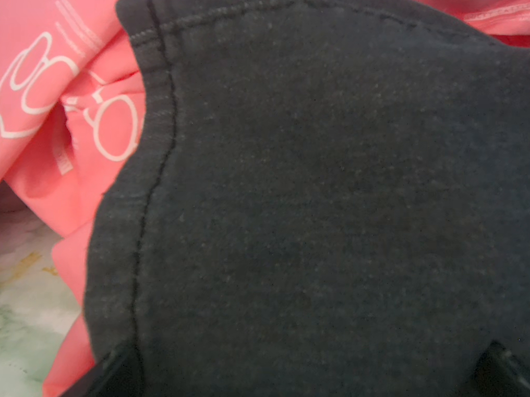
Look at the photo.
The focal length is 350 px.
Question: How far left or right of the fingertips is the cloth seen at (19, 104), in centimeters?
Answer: About 11.0cm left.

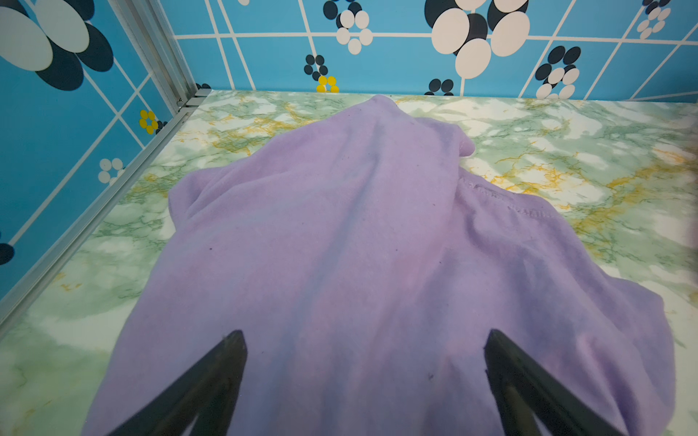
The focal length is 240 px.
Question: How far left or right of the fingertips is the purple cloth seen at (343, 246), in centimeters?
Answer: About 1.1cm left.

